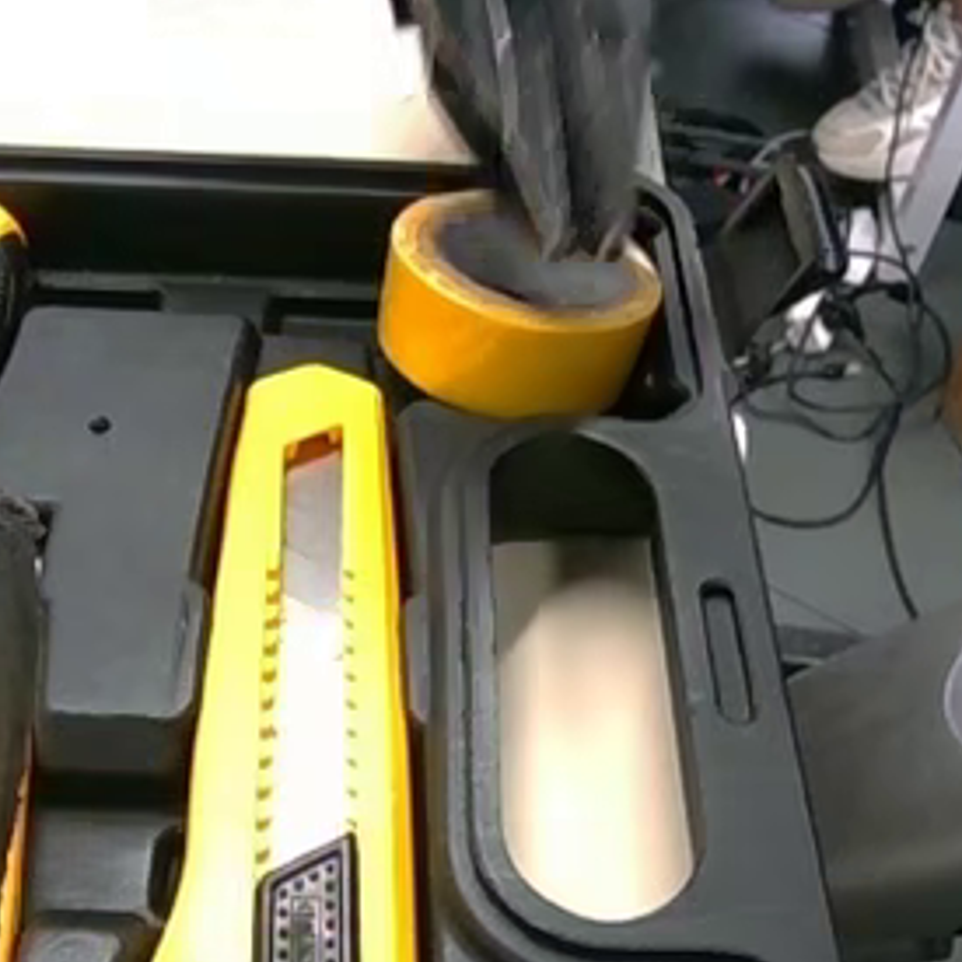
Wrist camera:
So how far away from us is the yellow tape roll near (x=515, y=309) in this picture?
approx. 22.1 centimeters
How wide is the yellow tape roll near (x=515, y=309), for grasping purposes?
approx. 4.4 centimeters
